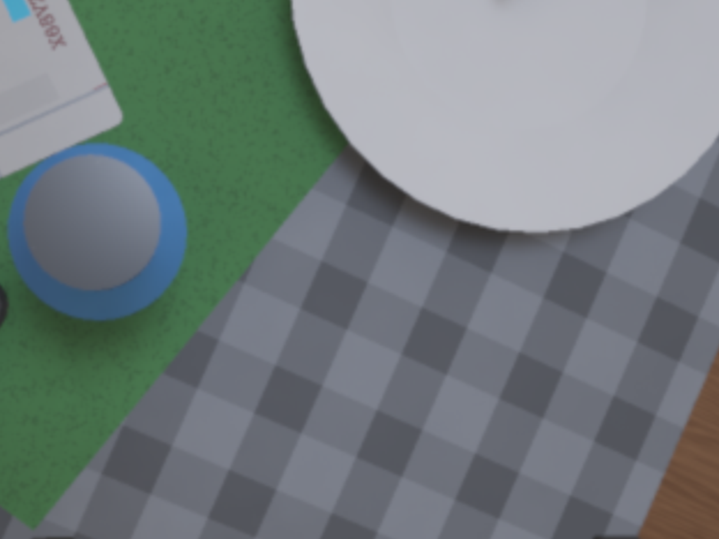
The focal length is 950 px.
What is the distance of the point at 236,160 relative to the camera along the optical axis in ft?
1.020

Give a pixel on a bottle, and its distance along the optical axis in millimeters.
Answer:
[97,231], 208 millimeters

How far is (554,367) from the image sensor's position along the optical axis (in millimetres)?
336

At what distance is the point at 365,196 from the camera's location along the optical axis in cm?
32.3

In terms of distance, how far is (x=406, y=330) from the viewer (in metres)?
0.324

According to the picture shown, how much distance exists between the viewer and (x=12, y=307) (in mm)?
293

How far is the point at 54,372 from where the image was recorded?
29.5 centimetres

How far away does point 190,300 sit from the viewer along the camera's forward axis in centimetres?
30.6

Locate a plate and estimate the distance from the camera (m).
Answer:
[554,54], 0.333 m
